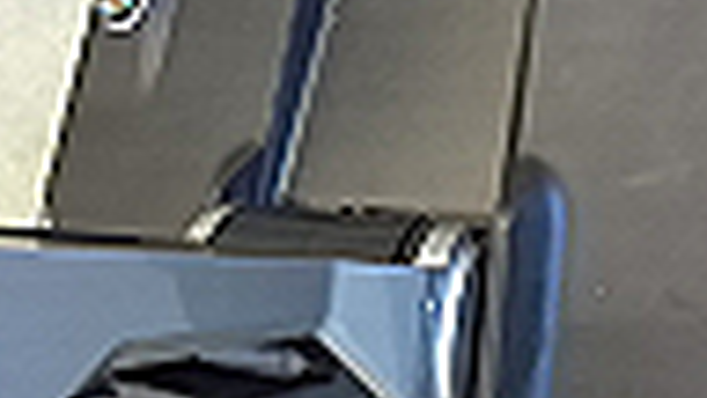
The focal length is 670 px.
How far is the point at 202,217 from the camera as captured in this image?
0.42 meters

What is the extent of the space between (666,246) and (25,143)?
3.062 ft

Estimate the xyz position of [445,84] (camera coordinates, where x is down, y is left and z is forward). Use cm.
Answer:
(-8.5, -6.9, 49.3)

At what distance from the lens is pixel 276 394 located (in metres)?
0.26

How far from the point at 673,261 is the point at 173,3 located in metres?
0.45

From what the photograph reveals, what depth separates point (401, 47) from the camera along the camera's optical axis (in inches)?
20.57

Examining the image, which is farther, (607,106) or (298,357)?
(607,106)

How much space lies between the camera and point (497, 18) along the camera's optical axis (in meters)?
0.49

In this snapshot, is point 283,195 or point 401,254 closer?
point 401,254

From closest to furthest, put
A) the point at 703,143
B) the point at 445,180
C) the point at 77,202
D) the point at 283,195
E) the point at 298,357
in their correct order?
the point at 298,357 < the point at 703,143 < the point at 445,180 < the point at 283,195 < the point at 77,202

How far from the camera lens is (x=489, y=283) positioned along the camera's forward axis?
0.37m

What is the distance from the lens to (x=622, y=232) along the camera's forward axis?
381 mm

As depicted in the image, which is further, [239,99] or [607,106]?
[239,99]

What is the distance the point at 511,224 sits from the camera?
369 mm

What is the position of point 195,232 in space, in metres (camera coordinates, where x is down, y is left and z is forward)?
(0.021, 0.097, 0.411)

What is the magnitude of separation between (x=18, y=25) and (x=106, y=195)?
2.013 ft

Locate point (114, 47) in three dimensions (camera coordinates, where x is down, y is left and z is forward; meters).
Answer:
(-0.134, 0.212, 0.599)

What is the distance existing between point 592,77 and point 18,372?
0.36 metres

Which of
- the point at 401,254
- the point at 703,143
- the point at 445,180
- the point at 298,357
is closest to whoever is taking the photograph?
the point at 298,357

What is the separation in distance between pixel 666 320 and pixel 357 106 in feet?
0.89

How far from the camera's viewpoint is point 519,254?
37.3 centimetres

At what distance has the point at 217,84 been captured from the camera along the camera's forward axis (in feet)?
1.78

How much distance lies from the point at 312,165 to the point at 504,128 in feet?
0.50
